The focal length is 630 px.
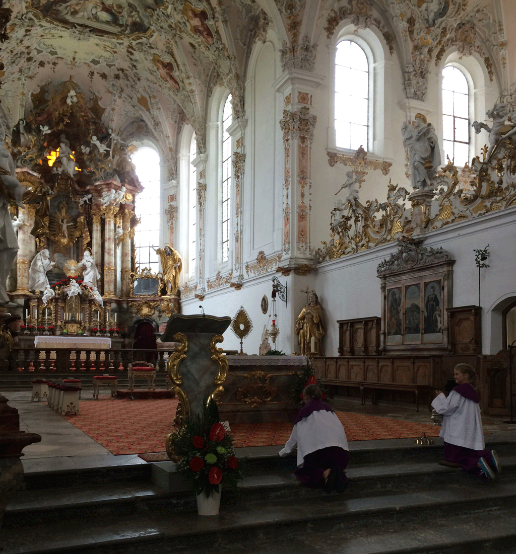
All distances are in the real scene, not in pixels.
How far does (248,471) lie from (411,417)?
220 inches

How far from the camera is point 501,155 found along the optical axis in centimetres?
1278

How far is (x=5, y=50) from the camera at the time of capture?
24172 millimetres

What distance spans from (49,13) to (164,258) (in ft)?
36.1

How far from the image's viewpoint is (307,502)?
19.7ft

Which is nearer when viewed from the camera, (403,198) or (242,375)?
(242,375)

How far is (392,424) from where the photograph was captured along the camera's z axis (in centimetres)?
964

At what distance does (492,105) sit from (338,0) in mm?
6084

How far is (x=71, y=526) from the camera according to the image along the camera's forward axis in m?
5.13

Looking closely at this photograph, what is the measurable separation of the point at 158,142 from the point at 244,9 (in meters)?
10.4

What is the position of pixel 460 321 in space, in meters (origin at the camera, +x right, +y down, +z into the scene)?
(4.26, 0.94, 13.16)

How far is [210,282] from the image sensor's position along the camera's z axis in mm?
24969

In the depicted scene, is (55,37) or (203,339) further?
(55,37)

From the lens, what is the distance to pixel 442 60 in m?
20.3

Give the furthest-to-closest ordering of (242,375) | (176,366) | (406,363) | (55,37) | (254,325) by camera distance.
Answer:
(55,37) → (254,325) → (406,363) → (242,375) → (176,366)

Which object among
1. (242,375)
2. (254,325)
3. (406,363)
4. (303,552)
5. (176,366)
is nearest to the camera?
(303,552)

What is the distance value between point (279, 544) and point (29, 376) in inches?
584

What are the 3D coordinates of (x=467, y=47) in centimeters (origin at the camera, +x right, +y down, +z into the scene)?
(682, -747, 2038)

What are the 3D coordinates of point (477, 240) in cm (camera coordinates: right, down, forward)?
(452, -75, 1290)

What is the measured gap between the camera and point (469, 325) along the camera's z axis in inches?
506

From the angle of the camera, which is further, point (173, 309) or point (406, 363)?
point (173, 309)

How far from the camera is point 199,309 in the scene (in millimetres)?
26406

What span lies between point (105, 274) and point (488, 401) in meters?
20.5
